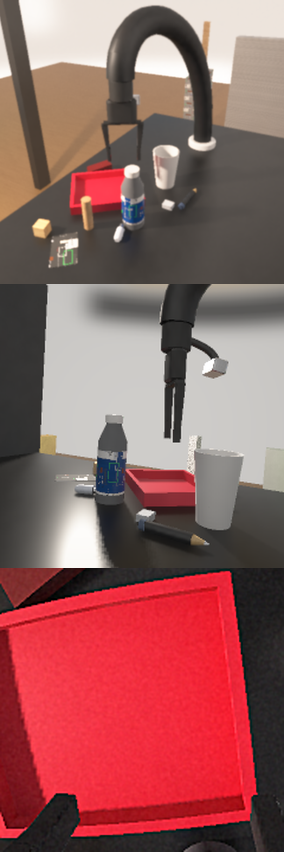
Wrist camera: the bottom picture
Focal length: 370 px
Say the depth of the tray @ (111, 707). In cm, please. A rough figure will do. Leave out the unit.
23
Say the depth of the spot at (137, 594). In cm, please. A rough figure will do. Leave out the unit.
19
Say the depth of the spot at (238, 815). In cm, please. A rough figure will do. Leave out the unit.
21
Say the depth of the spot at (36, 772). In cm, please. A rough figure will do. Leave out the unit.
25
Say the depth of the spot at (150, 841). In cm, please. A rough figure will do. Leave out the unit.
25
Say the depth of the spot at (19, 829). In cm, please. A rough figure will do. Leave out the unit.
24
